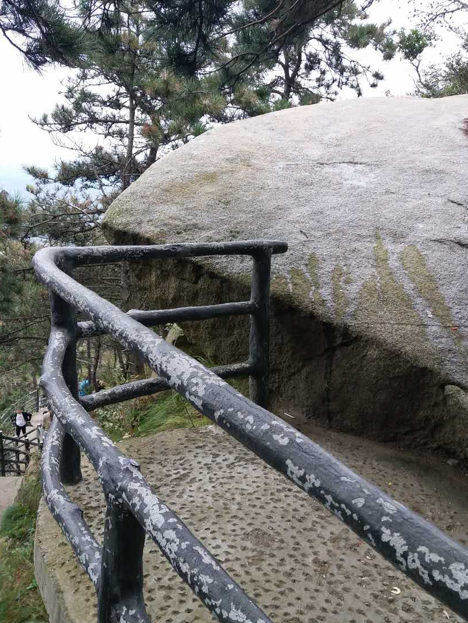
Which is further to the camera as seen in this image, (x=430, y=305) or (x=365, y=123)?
(x=365, y=123)

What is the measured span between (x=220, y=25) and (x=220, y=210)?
6.54 feet

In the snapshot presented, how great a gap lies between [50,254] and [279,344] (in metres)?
1.30

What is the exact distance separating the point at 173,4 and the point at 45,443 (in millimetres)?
3453

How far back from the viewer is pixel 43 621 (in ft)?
7.98

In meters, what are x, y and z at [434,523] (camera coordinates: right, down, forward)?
(0.73, 0.77, 1.90)

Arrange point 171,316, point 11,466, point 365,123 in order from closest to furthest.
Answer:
point 171,316, point 365,123, point 11,466

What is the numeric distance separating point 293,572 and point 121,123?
37.5ft

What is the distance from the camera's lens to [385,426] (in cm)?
235

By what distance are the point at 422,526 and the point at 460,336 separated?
1863 mm

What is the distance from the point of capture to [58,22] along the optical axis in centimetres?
369

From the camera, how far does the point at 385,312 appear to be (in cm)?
226

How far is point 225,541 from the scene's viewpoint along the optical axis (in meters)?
1.64

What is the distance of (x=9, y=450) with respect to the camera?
372 inches

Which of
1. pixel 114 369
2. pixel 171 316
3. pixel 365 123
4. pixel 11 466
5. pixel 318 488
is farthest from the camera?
pixel 11 466

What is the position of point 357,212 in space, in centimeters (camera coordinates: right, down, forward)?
(67, -54, 278)

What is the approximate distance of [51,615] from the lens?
4.86 feet

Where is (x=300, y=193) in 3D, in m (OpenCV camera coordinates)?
(0.38, -0.68, 2.94)

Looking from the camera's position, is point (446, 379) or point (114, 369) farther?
point (114, 369)

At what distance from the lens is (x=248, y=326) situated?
8.57ft

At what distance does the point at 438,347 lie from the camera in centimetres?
215

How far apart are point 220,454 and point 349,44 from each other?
11.6 m

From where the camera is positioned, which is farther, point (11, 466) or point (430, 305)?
point (11, 466)
